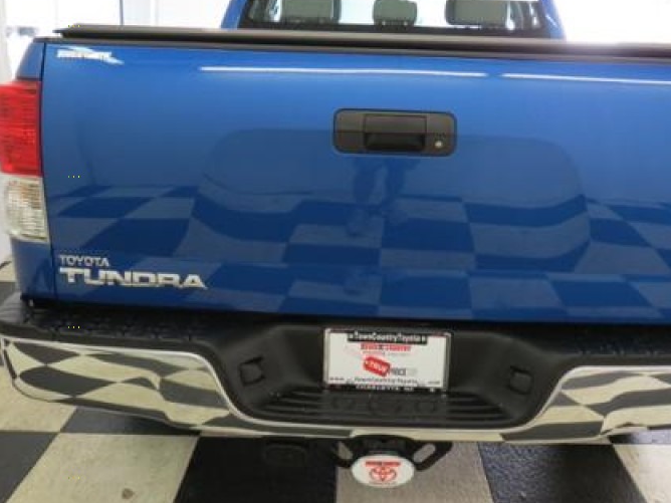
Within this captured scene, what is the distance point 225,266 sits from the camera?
1.34 m

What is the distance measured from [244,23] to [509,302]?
187 centimetres

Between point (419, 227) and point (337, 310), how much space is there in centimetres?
23

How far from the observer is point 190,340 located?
130 centimetres

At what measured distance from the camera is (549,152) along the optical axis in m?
1.22

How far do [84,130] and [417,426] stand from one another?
0.82 metres

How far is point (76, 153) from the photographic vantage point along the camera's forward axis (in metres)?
1.29

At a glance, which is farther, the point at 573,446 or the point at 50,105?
the point at 573,446

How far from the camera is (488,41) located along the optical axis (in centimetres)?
131

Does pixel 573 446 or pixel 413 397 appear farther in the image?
pixel 573 446

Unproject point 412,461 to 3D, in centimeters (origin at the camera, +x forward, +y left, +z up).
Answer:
(139, -15, -41)

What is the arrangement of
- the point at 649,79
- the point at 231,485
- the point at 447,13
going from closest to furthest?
the point at 649,79
the point at 231,485
the point at 447,13

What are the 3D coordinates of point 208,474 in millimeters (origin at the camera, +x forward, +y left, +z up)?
(1889, 333, -587)

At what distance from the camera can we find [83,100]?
4.18ft

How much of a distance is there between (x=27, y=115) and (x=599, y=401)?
1184 millimetres

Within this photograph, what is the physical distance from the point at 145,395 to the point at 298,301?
34cm

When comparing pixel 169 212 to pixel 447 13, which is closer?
pixel 169 212

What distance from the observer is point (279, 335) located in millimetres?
1348

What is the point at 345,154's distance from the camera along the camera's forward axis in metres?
1.24

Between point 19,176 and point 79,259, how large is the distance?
0.63 feet

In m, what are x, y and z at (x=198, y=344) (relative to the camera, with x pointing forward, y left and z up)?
(1.29, 0.25, -0.17)

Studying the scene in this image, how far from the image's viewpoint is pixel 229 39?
132cm

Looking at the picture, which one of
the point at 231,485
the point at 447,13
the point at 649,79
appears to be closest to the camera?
the point at 649,79
